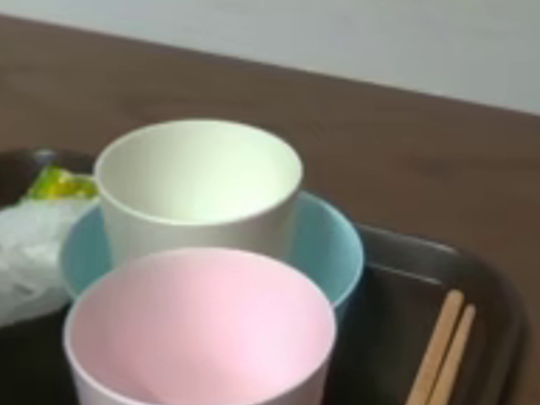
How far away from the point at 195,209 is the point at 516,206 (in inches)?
8.45

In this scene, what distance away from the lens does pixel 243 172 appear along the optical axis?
35.5 cm

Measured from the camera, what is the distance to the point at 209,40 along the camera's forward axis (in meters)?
0.69

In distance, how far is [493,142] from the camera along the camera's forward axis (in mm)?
570

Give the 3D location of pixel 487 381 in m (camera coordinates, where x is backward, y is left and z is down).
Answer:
(-0.364, -0.088, 0.072)

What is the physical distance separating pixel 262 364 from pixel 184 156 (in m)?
0.10

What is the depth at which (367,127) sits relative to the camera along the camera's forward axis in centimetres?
58.2

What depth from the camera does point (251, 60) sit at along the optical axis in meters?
0.68

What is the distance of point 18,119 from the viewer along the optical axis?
1.898 feet

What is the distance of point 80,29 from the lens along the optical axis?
719mm

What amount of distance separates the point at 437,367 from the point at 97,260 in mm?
143

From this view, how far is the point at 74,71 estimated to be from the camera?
64.5cm

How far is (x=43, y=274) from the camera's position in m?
0.39

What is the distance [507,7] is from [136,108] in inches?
9.85

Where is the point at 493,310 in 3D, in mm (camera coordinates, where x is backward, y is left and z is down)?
(-407, -101, 49)

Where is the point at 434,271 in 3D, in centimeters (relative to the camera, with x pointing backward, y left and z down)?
(-43.0, -7.8, 3.3)

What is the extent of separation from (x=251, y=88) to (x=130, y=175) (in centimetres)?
29.8
